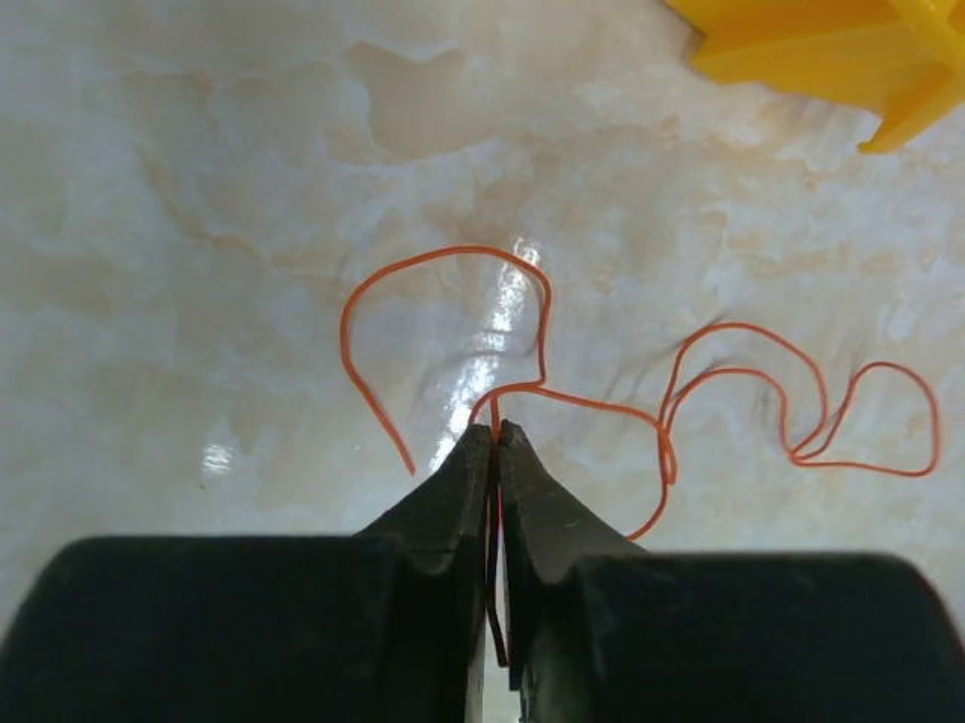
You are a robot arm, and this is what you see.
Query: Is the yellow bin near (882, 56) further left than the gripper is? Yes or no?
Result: No
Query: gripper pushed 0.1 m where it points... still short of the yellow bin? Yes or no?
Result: No
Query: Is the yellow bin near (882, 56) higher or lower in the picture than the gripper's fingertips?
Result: Higher
